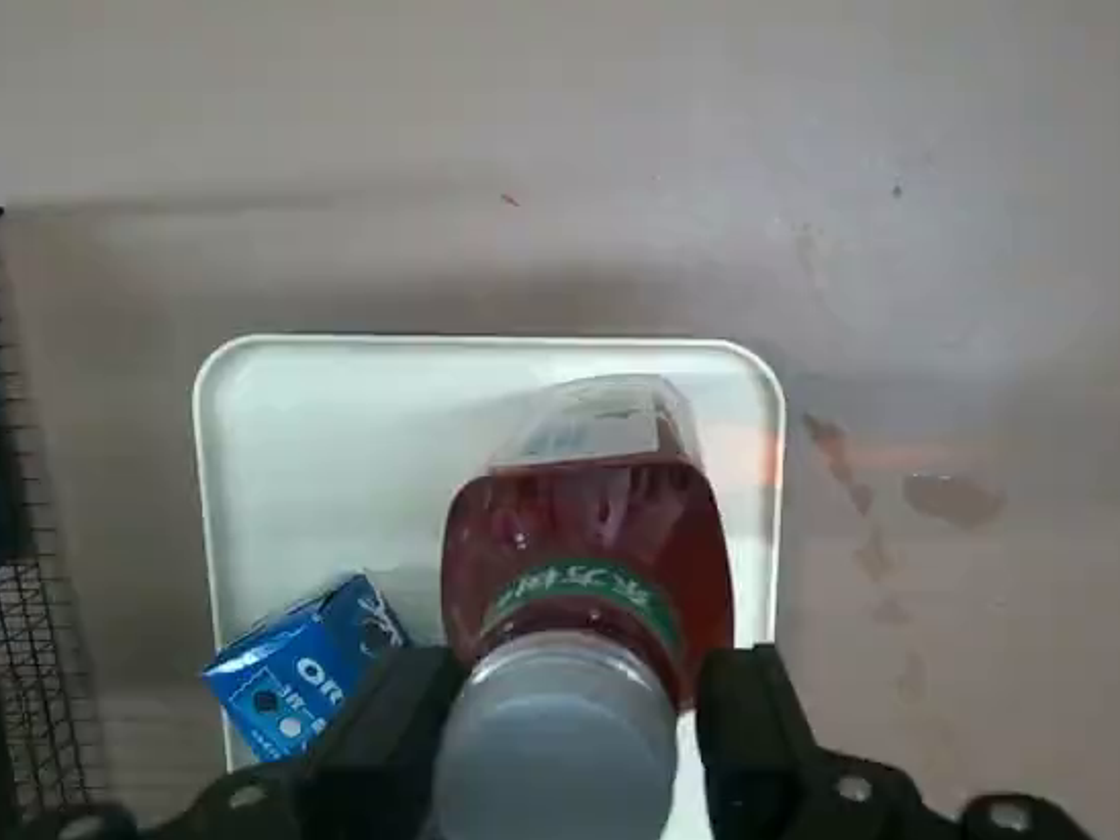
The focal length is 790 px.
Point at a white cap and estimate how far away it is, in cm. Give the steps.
Position in the image: (556, 761)
Endpoints: (438, 764), (675, 764)
Apparent span = 675 − 438 = 237 px
Physical span ≈ 3.6 cm
Depth = focal length × physical span ÷ apparent span = 790 × 3.6 ÷ 237 = 12.0 cm
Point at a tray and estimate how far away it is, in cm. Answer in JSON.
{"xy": [338, 444], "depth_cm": 36.8}
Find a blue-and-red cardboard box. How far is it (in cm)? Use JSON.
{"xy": [285, 675], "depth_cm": 32.9}
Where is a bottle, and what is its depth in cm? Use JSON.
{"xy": [593, 700], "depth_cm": 11.5}
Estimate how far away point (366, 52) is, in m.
0.336
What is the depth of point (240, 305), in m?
0.358
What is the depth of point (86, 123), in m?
0.343
